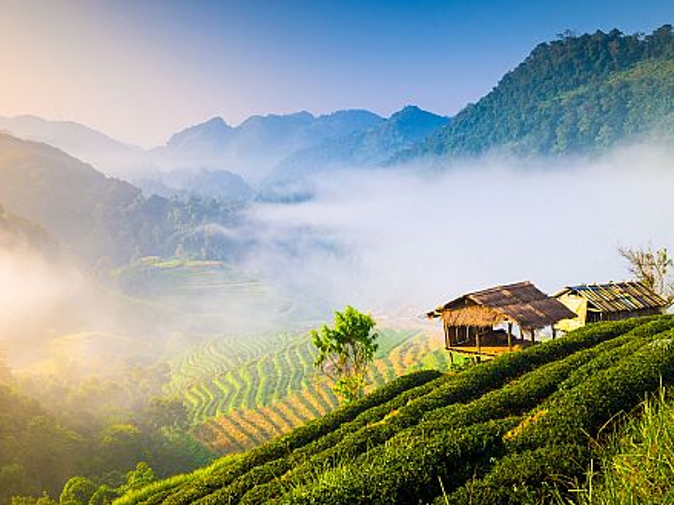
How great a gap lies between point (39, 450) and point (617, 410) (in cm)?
6964

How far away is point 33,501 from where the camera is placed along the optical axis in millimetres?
43019

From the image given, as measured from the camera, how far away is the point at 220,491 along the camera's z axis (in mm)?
13880

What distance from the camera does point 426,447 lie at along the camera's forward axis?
10881 millimetres

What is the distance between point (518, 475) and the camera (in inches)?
333

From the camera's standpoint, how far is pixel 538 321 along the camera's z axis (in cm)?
3068

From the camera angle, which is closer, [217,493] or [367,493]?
[367,493]

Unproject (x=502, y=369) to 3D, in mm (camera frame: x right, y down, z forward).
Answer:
(6413, 4543, 20373)

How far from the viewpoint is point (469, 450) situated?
10.7m

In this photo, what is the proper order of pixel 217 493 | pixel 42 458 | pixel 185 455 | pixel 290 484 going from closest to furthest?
pixel 290 484
pixel 217 493
pixel 42 458
pixel 185 455

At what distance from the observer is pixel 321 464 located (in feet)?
42.3

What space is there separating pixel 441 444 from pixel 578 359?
9.85 m

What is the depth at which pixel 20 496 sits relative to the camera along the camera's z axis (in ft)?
151

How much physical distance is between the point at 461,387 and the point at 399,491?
9.27 metres

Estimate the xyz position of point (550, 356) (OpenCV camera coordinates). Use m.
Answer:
(8.74, 4.29, 21.64)

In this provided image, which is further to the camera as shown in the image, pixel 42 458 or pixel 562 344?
pixel 42 458

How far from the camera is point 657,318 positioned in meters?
25.5

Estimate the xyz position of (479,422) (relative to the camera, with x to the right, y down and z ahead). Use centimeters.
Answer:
(357, 430, 1319)

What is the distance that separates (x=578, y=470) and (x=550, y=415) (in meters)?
2.93

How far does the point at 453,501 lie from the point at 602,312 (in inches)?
1219

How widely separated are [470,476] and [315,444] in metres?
7.23

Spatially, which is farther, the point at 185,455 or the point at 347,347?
the point at 185,455

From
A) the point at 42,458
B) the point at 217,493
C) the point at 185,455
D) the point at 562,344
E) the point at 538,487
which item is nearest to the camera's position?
the point at 538,487
